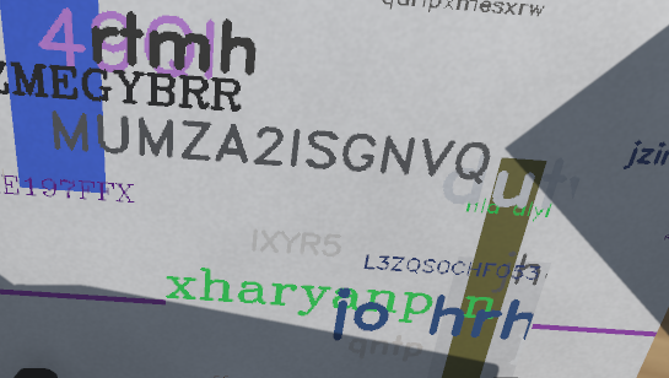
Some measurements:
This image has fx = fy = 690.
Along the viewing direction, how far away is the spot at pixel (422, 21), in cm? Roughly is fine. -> roughly 9cm
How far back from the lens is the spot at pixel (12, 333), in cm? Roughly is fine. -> roughly 10cm
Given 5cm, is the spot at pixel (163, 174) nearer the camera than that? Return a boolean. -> false
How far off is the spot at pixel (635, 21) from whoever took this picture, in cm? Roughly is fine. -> roughly 9cm
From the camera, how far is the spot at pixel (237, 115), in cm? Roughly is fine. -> roughly 9cm
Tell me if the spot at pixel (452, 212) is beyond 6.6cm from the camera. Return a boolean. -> true
